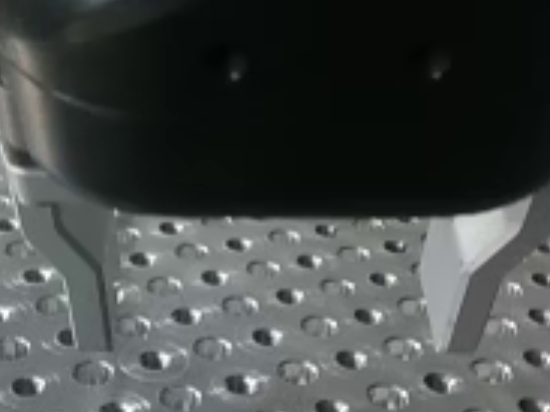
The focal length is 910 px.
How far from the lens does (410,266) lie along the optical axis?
0.818ft

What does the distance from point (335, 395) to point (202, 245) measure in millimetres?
69

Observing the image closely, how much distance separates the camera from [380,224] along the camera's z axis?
0.884ft

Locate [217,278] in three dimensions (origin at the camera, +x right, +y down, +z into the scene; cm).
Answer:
(-1.5, 1.8, 23.3)

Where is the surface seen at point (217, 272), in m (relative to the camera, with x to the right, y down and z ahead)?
(-0.015, 0.017, 0.234)

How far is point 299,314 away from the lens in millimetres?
221

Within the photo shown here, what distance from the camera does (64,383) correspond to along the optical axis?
18.5 centimetres

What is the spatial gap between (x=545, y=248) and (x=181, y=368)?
0.126 m

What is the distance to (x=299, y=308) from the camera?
223 mm

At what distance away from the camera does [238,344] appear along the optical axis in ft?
0.676

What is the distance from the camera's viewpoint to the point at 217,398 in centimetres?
18.7

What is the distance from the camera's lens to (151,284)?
0.226m

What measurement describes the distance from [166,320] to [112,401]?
33mm

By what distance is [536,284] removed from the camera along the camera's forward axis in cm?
24.8

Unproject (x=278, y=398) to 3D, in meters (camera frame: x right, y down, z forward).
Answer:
(0.001, 0.040, 0.190)
